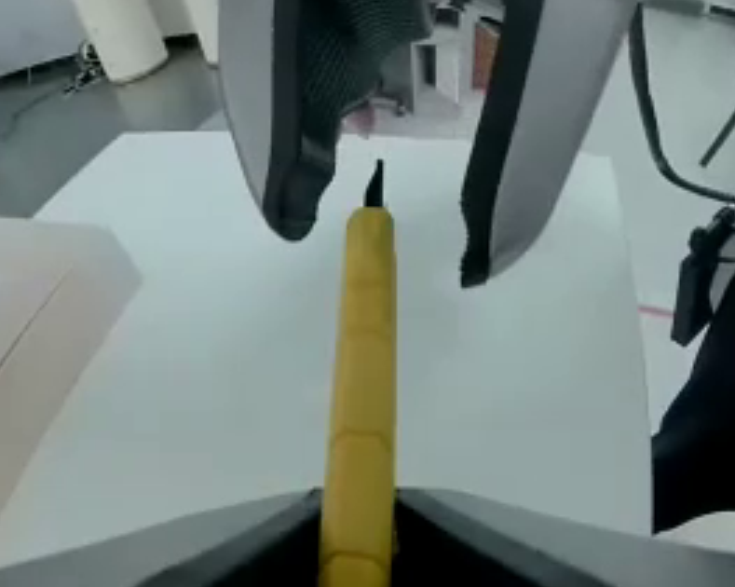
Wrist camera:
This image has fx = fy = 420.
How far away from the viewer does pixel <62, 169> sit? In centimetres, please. 159.0
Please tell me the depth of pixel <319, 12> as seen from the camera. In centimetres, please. 10.1
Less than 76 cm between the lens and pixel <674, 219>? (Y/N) N
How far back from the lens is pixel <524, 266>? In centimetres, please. 28.1
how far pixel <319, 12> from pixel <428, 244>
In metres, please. 0.214
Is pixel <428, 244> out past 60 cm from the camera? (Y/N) N
